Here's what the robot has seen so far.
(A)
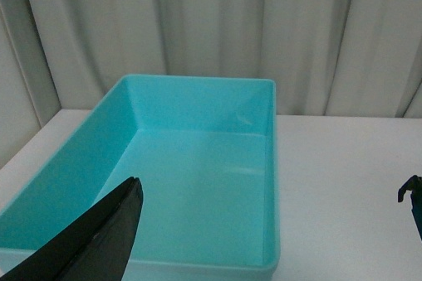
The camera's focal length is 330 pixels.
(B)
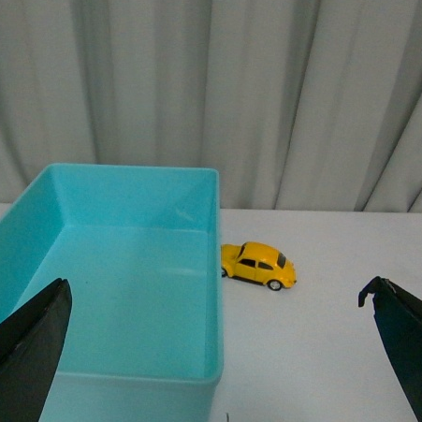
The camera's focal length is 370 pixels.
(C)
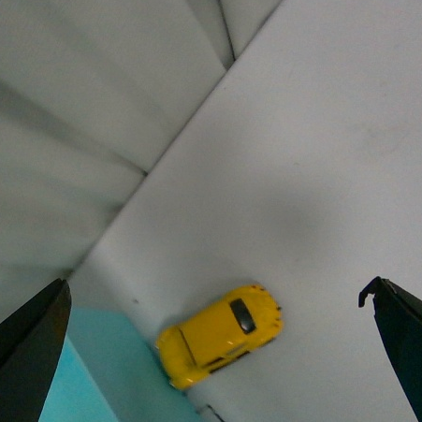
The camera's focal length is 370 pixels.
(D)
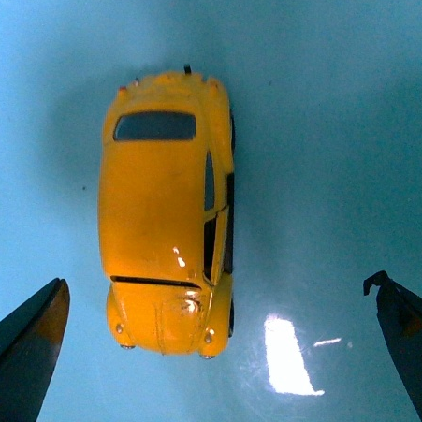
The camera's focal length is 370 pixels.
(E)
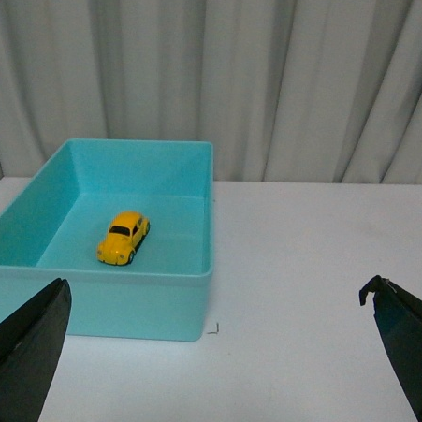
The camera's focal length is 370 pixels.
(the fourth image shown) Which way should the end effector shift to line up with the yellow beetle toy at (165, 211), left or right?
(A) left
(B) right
A
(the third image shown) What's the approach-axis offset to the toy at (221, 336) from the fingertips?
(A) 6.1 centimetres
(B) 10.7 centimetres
B
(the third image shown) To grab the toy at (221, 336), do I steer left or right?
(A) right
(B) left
A
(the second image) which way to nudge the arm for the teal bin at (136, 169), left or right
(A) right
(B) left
B
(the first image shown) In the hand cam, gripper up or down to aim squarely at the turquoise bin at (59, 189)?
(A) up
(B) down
B
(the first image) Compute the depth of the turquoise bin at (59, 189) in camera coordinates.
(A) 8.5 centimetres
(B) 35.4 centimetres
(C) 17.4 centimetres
B
